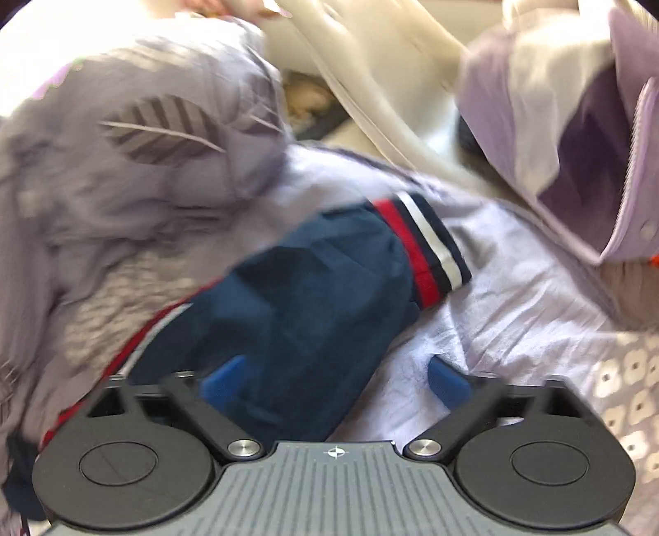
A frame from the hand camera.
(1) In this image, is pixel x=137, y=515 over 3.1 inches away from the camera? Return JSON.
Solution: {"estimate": false}
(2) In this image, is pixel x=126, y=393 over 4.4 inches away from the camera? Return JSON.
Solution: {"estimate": false}
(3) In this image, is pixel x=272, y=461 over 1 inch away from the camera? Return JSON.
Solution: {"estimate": true}
